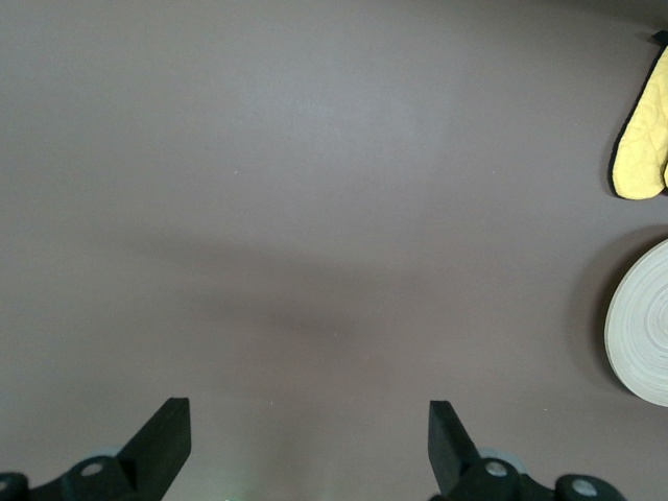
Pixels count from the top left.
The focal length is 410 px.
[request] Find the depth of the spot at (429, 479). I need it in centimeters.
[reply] 70.0 cm
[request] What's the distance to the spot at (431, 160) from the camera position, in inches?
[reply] 23.1 in
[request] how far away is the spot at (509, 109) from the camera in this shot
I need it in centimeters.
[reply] 58.0 cm
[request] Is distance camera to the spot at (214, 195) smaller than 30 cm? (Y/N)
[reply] N
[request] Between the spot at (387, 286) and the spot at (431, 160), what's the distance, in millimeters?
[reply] 198 mm
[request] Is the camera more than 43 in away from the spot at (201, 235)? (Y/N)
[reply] N
